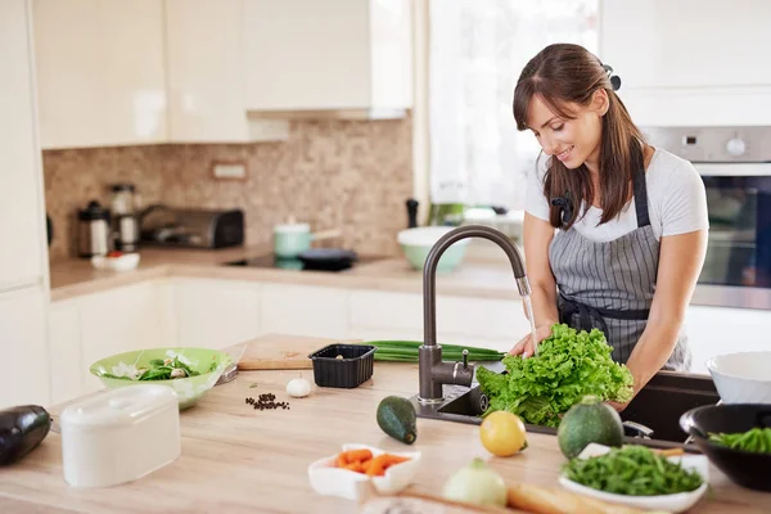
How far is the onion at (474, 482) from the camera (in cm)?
159.2
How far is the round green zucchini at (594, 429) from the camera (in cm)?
180.3
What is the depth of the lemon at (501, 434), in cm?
188.0
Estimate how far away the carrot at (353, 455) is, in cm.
178.0
